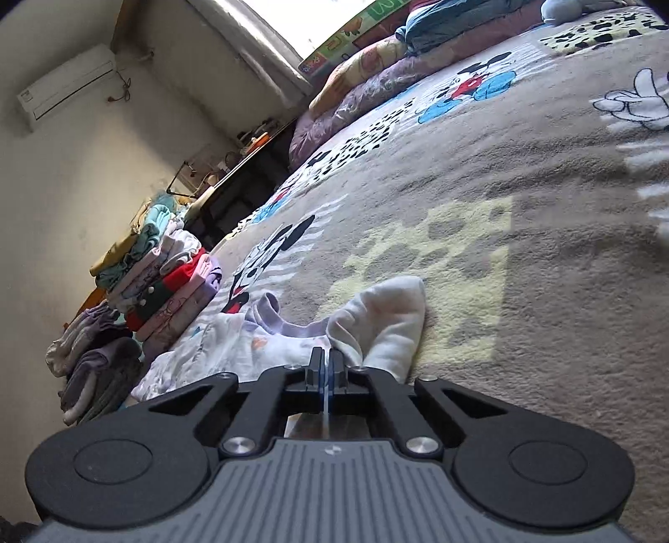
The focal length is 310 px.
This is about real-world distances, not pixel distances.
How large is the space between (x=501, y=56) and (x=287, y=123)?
1530mm

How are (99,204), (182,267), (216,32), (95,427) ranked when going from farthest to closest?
(99,204) > (216,32) > (182,267) > (95,427)

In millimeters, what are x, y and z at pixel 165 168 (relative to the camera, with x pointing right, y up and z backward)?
(-1115, 774, -1774)

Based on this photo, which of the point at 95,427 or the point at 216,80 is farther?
the point at 216,80

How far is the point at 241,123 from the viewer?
1917 millimetres

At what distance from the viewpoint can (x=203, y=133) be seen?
1970 millimetres

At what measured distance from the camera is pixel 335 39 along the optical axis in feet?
3.91

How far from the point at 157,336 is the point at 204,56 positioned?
76.73 inches

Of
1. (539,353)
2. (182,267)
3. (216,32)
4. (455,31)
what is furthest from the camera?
(216,32)

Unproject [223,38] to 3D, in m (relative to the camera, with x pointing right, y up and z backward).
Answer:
(-0.623, 1.402, -1.288)

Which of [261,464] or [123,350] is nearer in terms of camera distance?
[261,464]

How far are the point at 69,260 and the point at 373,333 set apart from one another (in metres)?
1.97

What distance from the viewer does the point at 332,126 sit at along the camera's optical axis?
114.5cm

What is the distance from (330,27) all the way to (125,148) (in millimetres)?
1492

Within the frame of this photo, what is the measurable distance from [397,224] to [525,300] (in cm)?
14.2

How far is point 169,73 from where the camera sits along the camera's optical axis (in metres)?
1.74

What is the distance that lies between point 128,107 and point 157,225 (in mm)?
1930

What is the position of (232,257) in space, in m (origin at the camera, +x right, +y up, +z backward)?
(-0.229, 0.058, -0.690)

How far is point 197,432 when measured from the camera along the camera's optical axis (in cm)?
6.0

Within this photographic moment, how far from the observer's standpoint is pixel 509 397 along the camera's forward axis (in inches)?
3.57

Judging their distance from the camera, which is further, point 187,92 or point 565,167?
point 187,92

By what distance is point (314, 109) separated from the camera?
1259mm

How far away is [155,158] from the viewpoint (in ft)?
5.70
